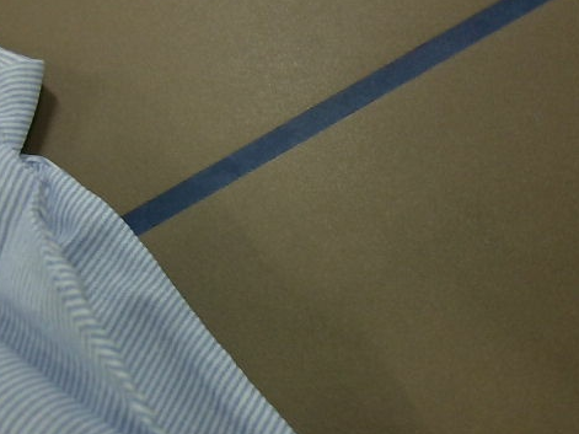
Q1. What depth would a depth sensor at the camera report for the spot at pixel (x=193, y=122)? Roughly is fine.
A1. About 206 millimeters from the camera.

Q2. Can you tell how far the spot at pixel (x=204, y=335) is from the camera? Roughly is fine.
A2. Roughly 172 millimeters.

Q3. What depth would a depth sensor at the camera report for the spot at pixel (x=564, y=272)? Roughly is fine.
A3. 170 millimeters, roughly.

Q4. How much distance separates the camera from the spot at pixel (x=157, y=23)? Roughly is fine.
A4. 226 millimeters or so.

